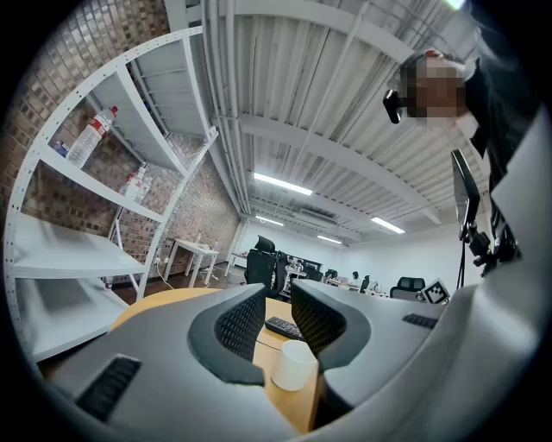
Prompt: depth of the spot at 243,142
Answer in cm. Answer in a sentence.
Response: Relative to the camera, the spot at 243,142 sits at a depth of 222.1 centimetres.

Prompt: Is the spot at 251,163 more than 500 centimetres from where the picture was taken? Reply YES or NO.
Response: NO

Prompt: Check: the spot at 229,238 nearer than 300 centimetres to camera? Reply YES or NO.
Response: NO

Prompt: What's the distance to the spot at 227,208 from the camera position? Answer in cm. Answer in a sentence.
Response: The spot at 227,208 has a depth from the camera of 365.8 centimetres.

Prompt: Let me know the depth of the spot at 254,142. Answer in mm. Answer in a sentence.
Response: In this image, the depth of the spot at 254,142 is roughly 2222 millimetres.

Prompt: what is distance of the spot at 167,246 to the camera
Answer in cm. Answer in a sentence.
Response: Looking through the camera, the spot at 167,246 is about 162.5 centimetres away.

